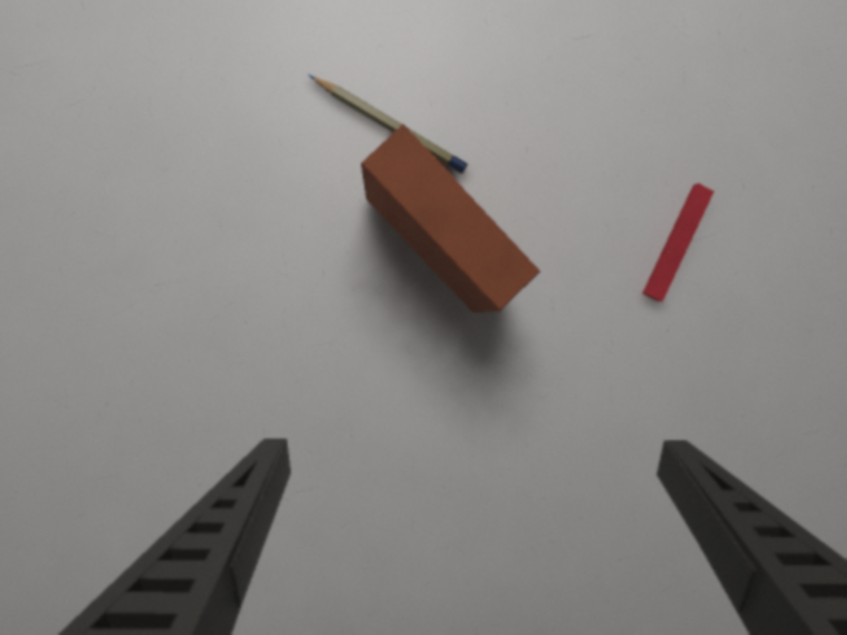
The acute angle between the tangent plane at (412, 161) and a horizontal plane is 0 deg.
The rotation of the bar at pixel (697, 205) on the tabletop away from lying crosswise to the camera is 64 deg.
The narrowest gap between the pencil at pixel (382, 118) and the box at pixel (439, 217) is 0.018m.
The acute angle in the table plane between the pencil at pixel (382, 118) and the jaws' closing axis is 30 deg.
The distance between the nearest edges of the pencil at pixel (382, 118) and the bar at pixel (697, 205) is 0.151m.
